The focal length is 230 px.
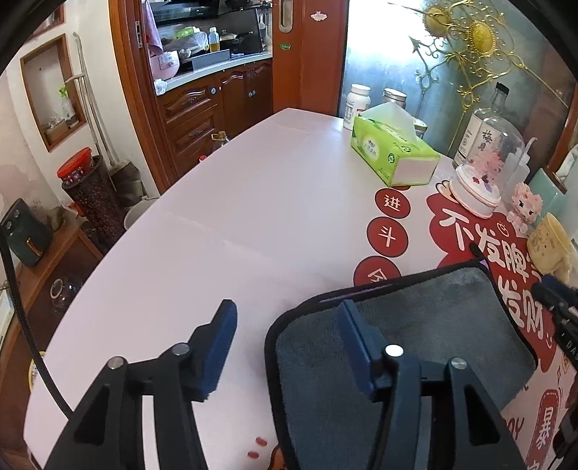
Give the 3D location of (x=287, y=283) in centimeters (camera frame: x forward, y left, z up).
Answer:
(22.3, 0.1, -4.7)

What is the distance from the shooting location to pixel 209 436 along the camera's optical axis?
0.411 feet

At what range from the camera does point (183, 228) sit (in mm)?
266

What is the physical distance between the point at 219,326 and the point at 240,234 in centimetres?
17.8

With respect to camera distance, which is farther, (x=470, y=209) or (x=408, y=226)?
(x=470, y=209)

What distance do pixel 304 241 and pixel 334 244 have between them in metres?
0.034

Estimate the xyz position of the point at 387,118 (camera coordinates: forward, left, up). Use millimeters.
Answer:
(313, -158, 188)

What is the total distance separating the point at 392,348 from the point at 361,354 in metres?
0.012

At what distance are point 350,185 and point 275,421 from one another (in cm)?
30.4

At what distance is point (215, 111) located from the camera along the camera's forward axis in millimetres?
1262

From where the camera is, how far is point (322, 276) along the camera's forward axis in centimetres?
22.9

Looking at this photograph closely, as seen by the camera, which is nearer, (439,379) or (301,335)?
(439,379)

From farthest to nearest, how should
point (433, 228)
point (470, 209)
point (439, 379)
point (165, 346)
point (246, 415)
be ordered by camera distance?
point (470, 209) → point (433, 228) → point (165, 346) → point (246, 415) → point (439, 379)

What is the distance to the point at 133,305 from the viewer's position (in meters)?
0.197

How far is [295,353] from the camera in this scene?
0.172 m

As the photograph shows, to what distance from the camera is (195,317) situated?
0.642ft

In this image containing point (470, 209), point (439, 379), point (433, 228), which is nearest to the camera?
point (439, 379)

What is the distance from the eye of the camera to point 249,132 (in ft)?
1.428

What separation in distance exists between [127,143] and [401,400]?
134.8cm

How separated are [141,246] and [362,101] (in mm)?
467

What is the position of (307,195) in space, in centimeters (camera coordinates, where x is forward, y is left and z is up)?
(30.7, -2.4, 5.3)

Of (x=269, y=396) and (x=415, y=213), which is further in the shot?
(x=415, y=213)

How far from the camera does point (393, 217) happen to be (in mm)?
288
